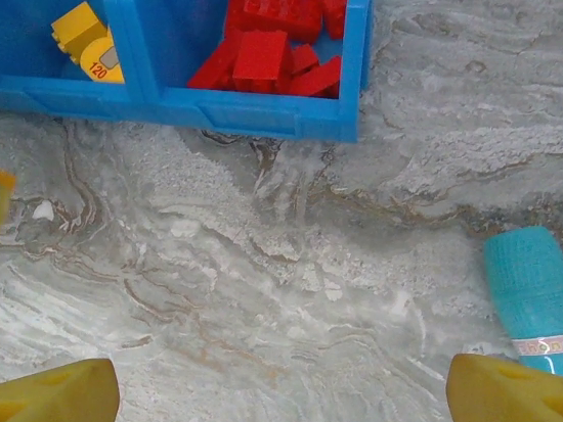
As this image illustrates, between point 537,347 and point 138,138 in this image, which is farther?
point 138,138

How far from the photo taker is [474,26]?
327mm

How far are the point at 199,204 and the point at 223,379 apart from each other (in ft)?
0.436

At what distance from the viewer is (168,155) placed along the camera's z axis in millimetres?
339

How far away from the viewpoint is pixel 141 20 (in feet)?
0.841

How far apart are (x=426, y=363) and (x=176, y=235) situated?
0.661 feet

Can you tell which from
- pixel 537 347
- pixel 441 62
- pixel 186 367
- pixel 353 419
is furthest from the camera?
pixel 441 62

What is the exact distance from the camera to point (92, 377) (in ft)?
0.267

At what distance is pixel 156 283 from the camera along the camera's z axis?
0.303 meters

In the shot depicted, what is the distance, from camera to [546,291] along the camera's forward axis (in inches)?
8.57

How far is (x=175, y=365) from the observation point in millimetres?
280

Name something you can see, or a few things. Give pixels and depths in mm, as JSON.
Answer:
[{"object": "teal cylinder", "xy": [538, 296], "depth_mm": 218}, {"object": "red legos", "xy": [277, 41], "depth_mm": 275}]

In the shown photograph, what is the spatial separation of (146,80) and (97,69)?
8.9cm

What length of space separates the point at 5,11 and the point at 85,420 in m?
0.373

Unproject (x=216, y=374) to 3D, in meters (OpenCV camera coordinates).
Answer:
(-0.045, 0.114, 0.273)

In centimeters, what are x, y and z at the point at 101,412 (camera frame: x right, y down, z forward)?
(-3.9, 4.4, 8.5)

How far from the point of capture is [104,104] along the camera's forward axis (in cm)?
30.8

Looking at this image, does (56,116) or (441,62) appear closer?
(441,62)
